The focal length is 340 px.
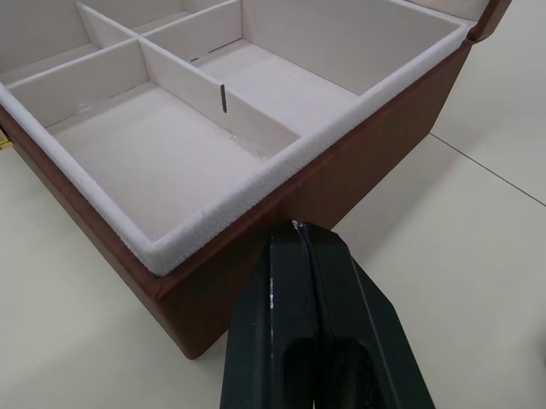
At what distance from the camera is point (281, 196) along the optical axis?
0.292 ft

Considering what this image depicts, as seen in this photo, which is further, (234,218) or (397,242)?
(397,242)

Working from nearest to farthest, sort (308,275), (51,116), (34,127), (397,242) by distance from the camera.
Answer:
(308,275), (34,127), (397,242), (51,116)

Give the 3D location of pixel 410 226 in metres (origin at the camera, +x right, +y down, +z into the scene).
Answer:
(0.062, 0.010, 0.149)

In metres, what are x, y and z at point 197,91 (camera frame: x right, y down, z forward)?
(-0.038, -0.058, 0.171)

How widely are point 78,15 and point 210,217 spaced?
0.20 meters

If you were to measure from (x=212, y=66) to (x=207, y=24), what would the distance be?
2.5cm

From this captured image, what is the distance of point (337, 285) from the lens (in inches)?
2.55

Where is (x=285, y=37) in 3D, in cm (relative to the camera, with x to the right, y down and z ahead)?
(0.8, -10.7, 21.2)

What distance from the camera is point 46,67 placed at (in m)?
0.20

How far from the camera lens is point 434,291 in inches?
5.11

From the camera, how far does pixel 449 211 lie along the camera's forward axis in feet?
0.51

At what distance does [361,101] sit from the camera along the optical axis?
0.10 m

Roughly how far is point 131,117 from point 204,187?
0.216 feet

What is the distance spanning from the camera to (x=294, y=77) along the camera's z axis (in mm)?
210

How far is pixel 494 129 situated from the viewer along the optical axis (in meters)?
0.20

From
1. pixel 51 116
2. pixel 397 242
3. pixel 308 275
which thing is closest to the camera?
pixel 308 275

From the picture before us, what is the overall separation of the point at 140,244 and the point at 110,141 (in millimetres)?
121

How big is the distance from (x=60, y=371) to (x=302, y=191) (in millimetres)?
92

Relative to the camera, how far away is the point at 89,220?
0.277ft

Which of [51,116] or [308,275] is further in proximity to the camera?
[51,116]

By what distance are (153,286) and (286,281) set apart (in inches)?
1.15

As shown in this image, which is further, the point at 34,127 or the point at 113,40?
the point at 113,40
